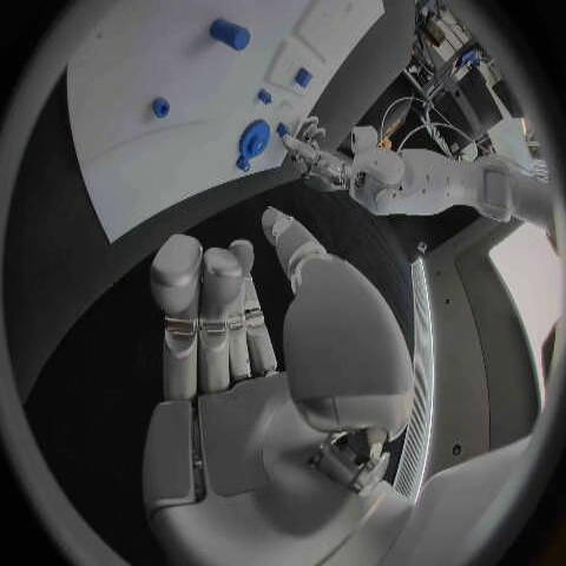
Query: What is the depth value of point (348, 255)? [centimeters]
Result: ~116.8 cm.
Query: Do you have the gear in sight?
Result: Yes.
